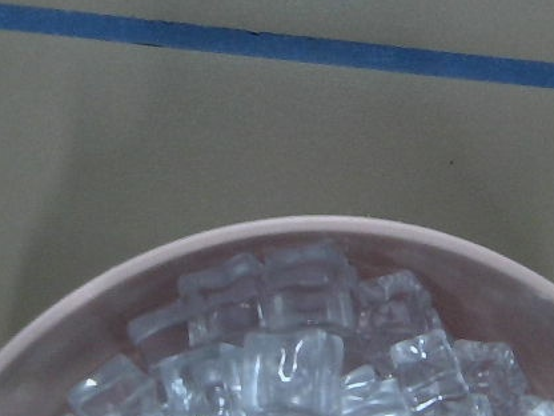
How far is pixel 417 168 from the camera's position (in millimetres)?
241

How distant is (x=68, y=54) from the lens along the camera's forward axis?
0.765 ft

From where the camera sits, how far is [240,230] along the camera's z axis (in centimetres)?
14.1

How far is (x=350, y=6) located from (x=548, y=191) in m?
0.107

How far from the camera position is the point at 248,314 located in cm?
17.9

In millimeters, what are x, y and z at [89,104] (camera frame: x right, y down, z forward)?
(-72, -40, 234)

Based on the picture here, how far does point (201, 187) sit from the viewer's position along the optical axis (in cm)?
23.8

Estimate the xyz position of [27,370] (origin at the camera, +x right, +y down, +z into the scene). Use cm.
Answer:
(-6.1, 4.0, 15.4)

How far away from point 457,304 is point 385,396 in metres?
0.035

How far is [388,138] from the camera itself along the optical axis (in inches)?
9.43

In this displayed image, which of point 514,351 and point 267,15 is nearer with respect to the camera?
point 514,351

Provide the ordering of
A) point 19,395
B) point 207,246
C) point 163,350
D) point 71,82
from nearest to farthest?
point 207,246, point 19,395, point 163,350, point 71,82

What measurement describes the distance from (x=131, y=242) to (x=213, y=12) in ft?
0.308

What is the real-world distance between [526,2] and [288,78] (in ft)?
0.326

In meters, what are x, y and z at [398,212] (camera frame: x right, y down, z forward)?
(0.048, 0.002, 0.241)

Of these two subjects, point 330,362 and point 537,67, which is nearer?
point 330,362

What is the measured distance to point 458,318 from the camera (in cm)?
19.2

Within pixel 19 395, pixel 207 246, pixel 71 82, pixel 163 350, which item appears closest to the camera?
pixel 207 246

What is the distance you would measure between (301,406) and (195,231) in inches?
3.39

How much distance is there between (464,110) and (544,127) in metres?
0.033

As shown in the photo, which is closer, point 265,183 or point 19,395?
point 19,395

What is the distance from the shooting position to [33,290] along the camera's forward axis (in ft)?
0.778

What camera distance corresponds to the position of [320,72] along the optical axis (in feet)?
0.778
